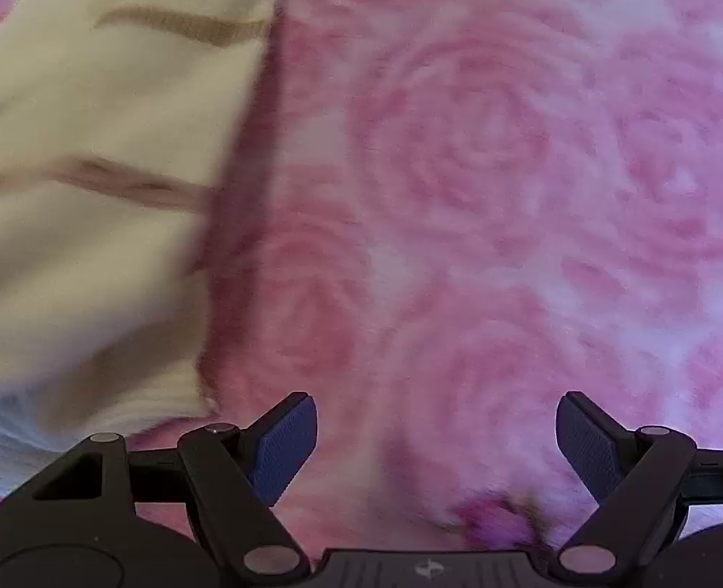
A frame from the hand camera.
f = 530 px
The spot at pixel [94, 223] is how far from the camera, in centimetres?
22.3 cm.

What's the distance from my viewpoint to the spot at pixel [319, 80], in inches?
10.4 in.

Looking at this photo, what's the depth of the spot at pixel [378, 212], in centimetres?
24.2 cm.

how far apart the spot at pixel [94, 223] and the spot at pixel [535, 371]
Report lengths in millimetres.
206 mm.

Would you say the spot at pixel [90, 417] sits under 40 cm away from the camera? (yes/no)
Yes.

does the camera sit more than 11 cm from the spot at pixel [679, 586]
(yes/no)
No.

